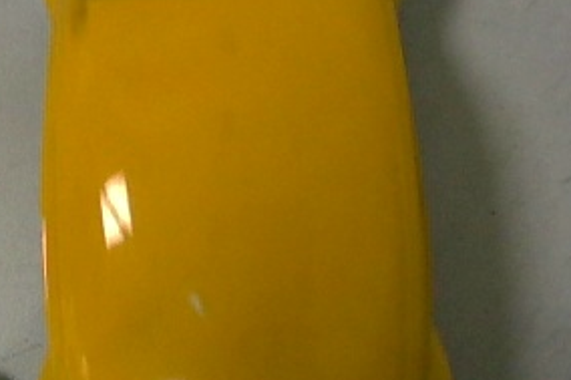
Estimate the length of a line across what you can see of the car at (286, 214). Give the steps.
True size ≈ 3.8 cm
Opposite edges: (43, 234), (424, 204)
Apparent size = √((424 - 43)² + (234 - 204)²) = 382 px
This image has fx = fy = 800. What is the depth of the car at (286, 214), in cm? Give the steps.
Depth = focal length · true size / apparent size = 800 · 3.8 / 382 = 8.0 cm
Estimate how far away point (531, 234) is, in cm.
10.8
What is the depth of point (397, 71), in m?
0.083
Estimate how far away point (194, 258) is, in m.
0.073
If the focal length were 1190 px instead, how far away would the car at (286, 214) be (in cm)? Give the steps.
Depth = focal length · true size / apparent size = 1190 · 3.8 / 382 = 11.8 cm
